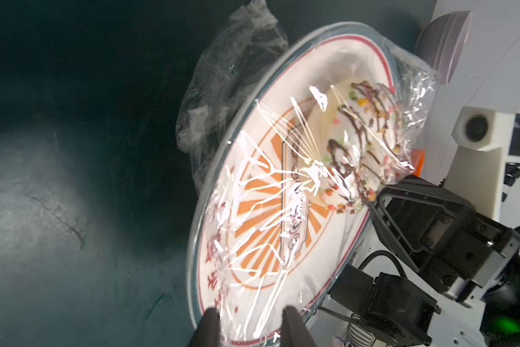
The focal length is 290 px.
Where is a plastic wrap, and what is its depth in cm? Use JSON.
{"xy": [327, 121], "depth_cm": 14.1}
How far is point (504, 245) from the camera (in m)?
0.207
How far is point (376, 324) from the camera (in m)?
0.444
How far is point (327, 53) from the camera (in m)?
0.129
